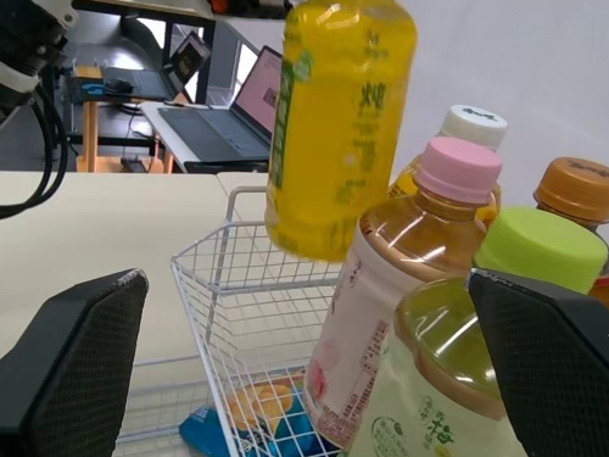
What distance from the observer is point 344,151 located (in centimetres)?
22.3

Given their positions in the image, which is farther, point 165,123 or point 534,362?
point 165,123

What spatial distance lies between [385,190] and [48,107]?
0.796ft

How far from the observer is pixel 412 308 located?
155mm

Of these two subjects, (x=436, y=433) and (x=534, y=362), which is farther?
(x=436, y=433)

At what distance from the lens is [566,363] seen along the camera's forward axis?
73 millimetres

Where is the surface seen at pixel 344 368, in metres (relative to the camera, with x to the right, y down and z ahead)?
(0.018, 0.066, 0.223)

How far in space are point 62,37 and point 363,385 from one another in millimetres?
273

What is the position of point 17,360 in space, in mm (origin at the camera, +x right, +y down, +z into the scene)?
(-39, 18, 61)

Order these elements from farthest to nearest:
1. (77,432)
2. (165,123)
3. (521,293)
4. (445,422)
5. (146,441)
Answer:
(165,123), (146,441), (445,422), (521,293), (77,432)

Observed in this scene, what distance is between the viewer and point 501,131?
24.1 cm

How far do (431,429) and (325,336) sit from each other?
0.326 ft

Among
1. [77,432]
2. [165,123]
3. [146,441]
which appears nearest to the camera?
[77,432]

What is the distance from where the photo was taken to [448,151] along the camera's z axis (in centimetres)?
18.3

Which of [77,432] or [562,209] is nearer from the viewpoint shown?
[77,432]

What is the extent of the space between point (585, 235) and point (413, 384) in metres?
0.063

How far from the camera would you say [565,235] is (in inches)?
5.14

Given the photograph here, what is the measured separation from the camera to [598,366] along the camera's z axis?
66mm

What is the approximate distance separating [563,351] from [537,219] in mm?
71

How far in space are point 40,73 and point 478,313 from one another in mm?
311

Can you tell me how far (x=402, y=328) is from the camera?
15.3 centimetres

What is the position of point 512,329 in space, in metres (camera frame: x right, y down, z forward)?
(0.038, 0.019, 0.089)

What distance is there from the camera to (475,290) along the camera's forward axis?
0.345 ft
